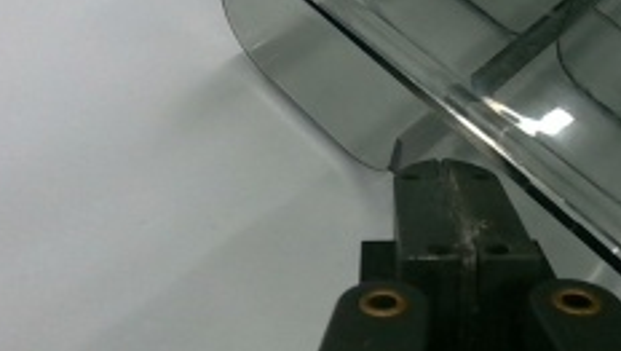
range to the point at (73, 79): 207 mm
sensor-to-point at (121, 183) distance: 190 mm
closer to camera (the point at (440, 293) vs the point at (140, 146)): the point at (440, 293)
